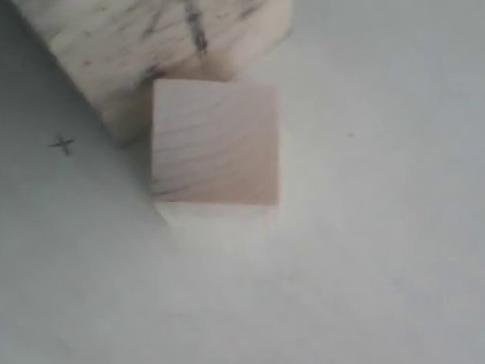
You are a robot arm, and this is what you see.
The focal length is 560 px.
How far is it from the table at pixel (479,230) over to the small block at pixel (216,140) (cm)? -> 10.6 cm.
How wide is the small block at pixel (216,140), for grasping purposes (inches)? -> 1.5 in.
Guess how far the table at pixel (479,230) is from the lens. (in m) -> 0.215 m.
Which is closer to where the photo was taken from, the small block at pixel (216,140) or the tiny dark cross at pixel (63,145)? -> The small block.
